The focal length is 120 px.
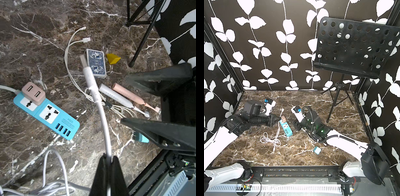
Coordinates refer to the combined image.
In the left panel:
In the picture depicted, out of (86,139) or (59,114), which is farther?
(86,139)

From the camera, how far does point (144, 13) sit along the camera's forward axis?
623 millimetres

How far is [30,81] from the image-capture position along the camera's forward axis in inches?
13.18

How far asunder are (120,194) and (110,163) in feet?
0.077

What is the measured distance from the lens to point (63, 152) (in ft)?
1.068

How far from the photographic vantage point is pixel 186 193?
1.466 feet

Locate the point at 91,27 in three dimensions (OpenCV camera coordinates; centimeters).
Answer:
(-2.4, -25.5, 45.9)

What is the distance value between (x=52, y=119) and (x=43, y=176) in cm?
11.8

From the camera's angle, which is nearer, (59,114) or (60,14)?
(59,114)

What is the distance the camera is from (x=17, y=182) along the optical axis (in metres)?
0.278

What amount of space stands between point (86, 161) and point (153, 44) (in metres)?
0.578

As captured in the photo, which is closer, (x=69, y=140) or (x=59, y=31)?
(x=69, y=140)

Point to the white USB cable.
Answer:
(95, 93)

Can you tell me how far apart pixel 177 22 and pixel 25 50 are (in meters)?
0.726

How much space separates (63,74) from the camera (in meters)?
0.373

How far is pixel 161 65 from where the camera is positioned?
1.893 ft

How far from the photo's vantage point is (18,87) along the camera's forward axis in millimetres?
321

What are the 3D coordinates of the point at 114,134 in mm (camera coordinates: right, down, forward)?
(52, 108, 392)
